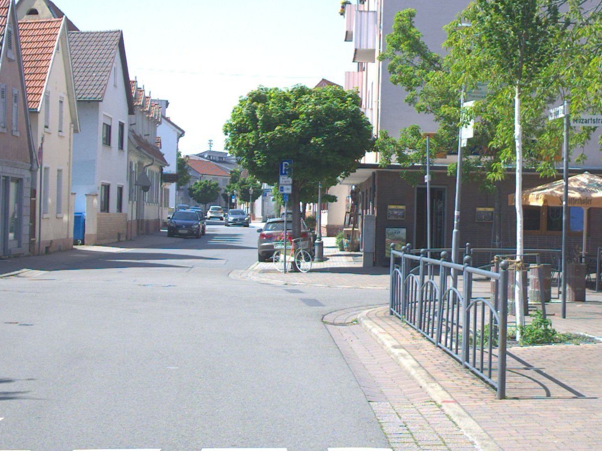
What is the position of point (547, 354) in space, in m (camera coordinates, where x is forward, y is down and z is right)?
(14.15, 1.28, 2.46)

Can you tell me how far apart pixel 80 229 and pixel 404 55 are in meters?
19.0

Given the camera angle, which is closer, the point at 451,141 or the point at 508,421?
the point at 508,421

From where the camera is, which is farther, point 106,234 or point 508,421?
point 106,234

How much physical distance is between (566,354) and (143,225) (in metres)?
55.2

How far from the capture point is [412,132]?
40.4 metres

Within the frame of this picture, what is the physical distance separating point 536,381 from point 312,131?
25672mm

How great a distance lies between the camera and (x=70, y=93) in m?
48.2

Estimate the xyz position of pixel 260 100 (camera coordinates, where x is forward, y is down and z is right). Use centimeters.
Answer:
(3837, -338, -108)

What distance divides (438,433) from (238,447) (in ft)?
4.97

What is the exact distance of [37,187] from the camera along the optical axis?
4341cm

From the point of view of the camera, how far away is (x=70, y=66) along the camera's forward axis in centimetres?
4797

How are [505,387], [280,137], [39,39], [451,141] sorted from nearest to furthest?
[505,387]
[451,141]
[280,137]
[39,39]

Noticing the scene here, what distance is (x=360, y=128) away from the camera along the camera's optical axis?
122ft

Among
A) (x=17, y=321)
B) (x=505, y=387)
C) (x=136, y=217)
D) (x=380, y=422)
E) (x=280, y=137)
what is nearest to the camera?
(x=380, y=422)

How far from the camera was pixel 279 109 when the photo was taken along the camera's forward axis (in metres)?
37.1

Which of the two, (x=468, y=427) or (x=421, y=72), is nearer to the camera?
(x=468, y=427)

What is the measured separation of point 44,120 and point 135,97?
19359mm

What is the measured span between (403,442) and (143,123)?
201 ft

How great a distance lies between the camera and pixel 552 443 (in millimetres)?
8820

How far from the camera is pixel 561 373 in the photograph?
12.5m

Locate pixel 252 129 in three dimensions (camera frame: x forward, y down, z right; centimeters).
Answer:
(3864, -262, -132)

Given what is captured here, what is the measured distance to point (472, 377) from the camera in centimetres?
1224
